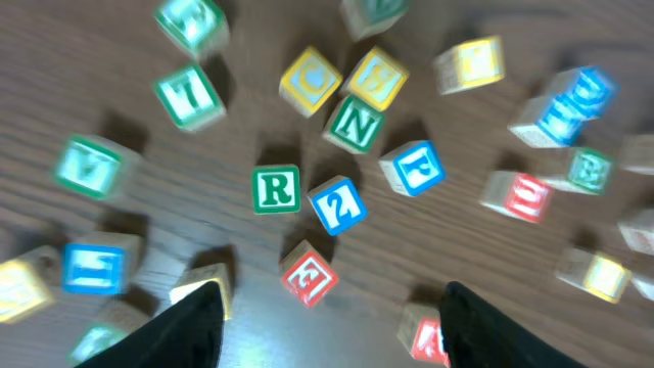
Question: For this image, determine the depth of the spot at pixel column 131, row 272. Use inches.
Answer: I'd say 8.6 inches.

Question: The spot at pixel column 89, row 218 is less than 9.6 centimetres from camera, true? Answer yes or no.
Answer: no

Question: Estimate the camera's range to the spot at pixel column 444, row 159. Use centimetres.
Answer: Somewhere near 26.6 centimetres.

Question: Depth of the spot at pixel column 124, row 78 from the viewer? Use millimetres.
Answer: 220 millimetres, roughly.

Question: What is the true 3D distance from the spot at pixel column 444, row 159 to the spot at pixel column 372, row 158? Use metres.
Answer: Just about 0.060 metres.

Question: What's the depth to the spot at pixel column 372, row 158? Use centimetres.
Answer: About 25.5 centimetres from the camera.

